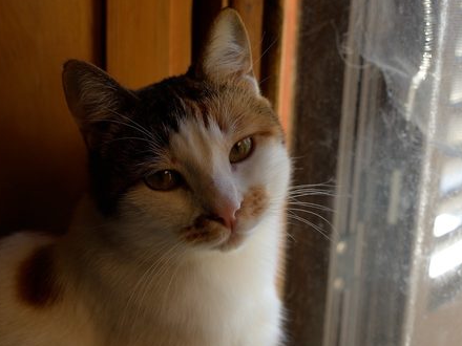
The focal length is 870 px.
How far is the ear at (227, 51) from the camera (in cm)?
50.5
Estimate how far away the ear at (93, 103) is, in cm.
49.8
